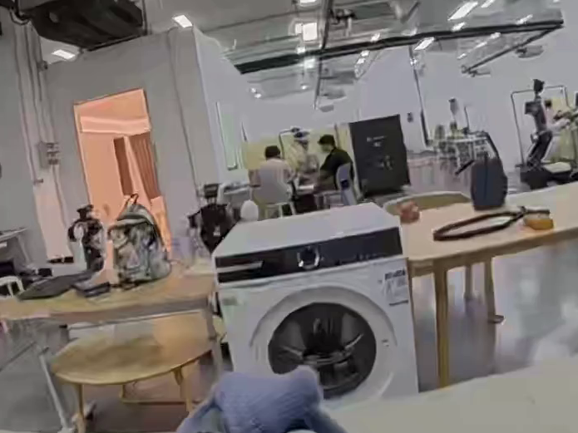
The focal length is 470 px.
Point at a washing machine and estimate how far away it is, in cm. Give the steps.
Location: (313, 292)
Opposite edges: (224, 324), (409, 295)
Apparent size = sqrt((409 - 224)^2 + (324 - 295)^2) = 187 px
Physical size: about 58.8 cm
Distance = focal length * physical size / apparent size = 470 * 58.8 / 187 = 147.8 cm
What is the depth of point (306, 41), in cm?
921.3
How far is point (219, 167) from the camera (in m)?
6.574
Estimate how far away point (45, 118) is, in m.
6.385
